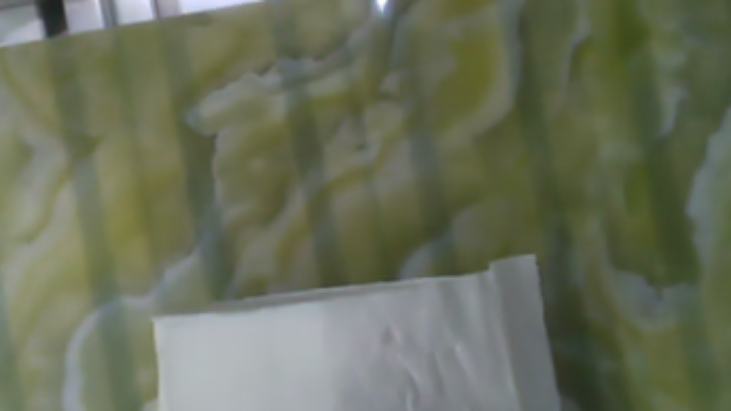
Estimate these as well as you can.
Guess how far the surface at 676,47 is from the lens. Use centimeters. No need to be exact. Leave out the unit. 34
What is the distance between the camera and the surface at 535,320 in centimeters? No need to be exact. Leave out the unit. 33
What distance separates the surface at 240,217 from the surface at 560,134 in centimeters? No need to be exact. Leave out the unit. 12
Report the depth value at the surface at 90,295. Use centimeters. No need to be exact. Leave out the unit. 33
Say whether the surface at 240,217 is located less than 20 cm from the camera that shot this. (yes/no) no
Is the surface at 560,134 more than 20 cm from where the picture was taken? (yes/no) yes
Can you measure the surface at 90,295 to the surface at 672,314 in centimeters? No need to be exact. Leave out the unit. 20
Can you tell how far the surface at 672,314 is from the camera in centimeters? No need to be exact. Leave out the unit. 34
